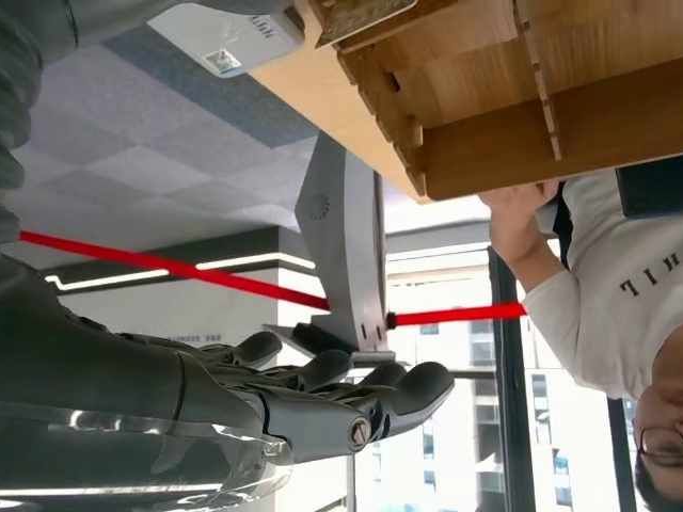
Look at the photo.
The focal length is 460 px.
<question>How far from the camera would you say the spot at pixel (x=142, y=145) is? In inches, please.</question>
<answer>86</answer>
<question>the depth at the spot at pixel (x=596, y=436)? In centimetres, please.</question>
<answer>338</answer>
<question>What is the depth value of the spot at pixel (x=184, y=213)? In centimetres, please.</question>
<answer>324</answer>
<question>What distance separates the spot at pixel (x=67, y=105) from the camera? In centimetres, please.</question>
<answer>183</answer>
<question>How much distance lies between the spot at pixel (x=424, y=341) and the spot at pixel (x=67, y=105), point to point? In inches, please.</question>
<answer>127</answer>
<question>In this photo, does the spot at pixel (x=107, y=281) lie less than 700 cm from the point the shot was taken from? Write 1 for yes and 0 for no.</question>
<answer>1</answer>
